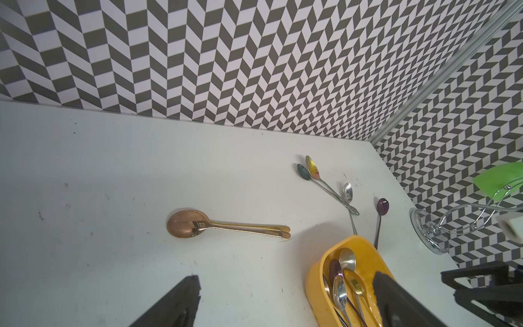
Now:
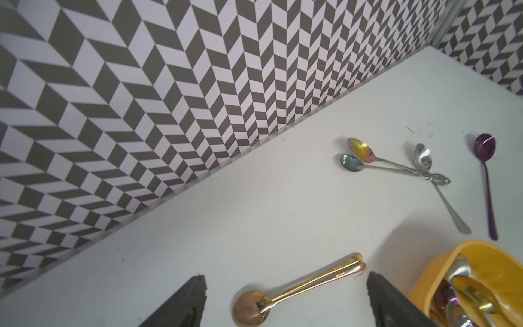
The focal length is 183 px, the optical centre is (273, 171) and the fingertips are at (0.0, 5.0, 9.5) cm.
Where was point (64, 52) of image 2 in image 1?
out of view
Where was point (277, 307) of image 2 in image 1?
[212, 232]
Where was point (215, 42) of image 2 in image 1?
[229, 24]
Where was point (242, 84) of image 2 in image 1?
[233, 68]
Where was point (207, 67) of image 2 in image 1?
[215, 35]
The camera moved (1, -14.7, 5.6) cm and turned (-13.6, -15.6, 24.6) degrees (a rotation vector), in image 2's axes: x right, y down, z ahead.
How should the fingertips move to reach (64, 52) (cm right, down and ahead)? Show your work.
Same point in image 1: out of view, so can't triangulate
Depth by eye ≈ 15.6 cm
Right of the camera ≈ -17.8 cm
Down from the camera ≈ -9.6 cm
From the fingertips = (right, down, depth) − fingertips = (-17.8, -9.6, 15.6) − (0.0, 5.0, 9.5) = (-17.8, -14.6, 6.1) cm
Would the fingertips close on that exact spot? no
